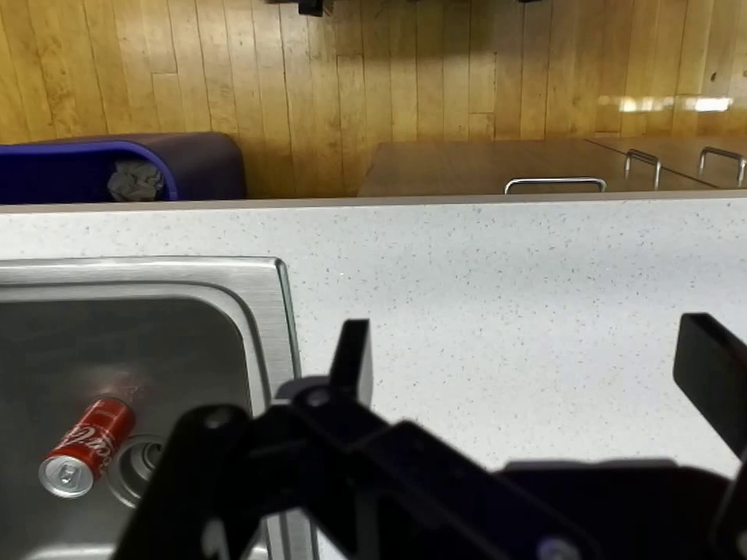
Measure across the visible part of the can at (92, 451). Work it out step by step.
True size ~ 5.7 cm
Endpoints: (68, 431), (108, 465)
Size in pixels = sqrt((108 - 68)**2 + (465 - 431)**2) = 52 px
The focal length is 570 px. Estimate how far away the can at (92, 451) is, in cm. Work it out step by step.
Distance = focal length * true size / size in pixels = 570 * 5.7 / 52 = 62.5 cm
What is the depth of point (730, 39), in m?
1.266
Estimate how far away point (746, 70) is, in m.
1.292
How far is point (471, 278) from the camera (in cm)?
51.2
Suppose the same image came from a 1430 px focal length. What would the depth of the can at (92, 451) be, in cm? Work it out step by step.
Distance = focal length * true size / size in pixels = 1430 * 5.7 / 52 = 156.8 cm
